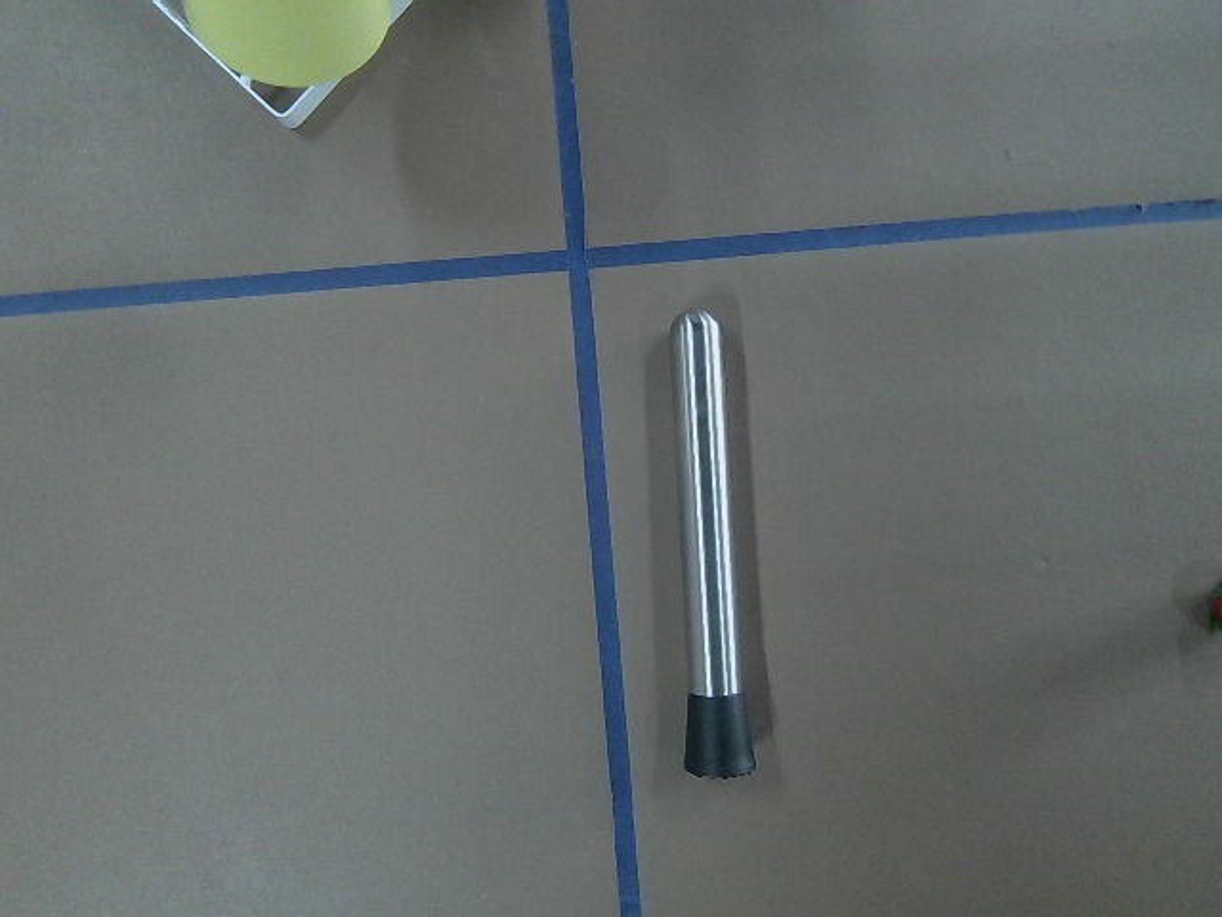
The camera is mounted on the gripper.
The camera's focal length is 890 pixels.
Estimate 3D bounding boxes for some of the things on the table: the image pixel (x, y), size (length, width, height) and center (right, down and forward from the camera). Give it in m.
1. silver metal muddler: [718, 742], [0.205, 0.027, 0.025], [0.043, 0.037, 0.402] m

